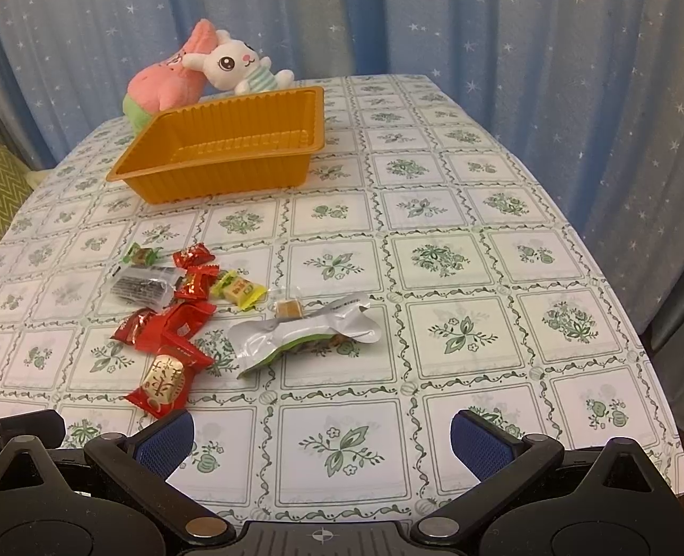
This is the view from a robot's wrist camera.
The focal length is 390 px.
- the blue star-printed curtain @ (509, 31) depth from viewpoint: 73.4 centimeters.
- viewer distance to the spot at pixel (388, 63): 87.2 centimeters.
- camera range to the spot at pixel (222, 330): 32.5 centimeters.
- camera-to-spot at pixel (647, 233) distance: 97.8 centimeters.
